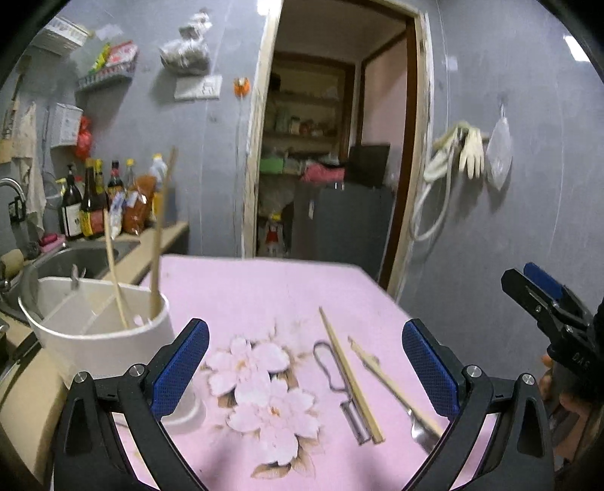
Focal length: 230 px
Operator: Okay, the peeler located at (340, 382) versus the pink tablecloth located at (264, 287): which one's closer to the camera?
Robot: peeler
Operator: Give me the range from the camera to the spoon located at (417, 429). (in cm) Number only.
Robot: 16.5
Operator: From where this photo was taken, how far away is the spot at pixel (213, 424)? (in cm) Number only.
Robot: 16.2
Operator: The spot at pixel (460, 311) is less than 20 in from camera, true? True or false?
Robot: False
